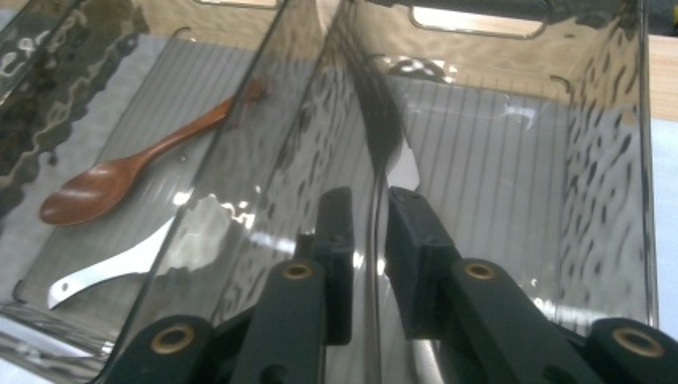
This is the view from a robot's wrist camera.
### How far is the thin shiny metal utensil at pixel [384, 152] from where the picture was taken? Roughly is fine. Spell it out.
Twenty-four centimetres

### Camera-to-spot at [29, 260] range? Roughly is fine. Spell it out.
Twenty-four centimetres

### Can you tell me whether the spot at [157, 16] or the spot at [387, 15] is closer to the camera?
The spot at [387, 15]

